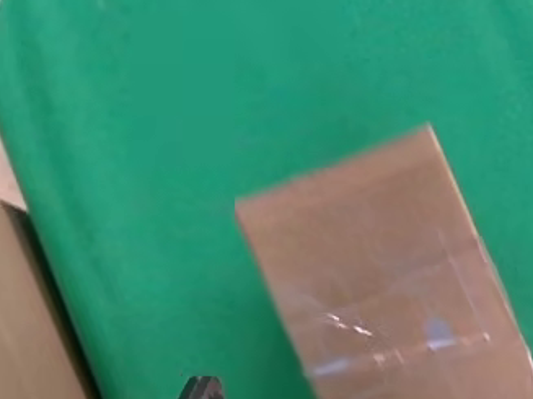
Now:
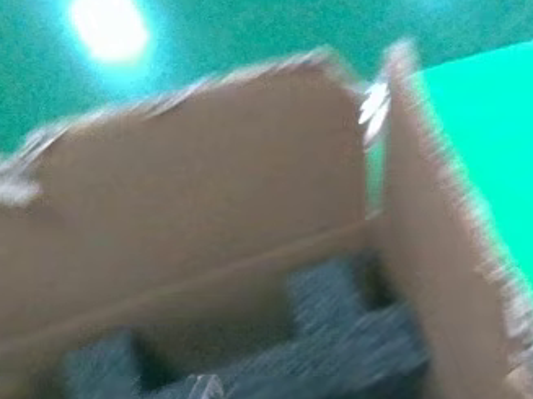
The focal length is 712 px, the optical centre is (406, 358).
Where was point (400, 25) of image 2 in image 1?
out of view
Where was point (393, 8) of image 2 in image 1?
out of view
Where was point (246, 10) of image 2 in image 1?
out of view
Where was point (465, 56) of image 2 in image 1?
out of view
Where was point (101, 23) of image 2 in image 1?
out of view
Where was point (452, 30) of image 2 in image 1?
out of view
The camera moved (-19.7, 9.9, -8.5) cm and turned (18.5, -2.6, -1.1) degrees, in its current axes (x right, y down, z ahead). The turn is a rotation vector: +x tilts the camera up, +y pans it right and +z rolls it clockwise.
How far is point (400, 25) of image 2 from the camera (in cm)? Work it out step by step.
In image 1: out of view, so can't triangulate
Depth ≈ 51.0 cm
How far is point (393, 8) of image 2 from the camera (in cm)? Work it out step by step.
In image 1: out of view, so can't triangulate
Depth ≈ 51.2 cm
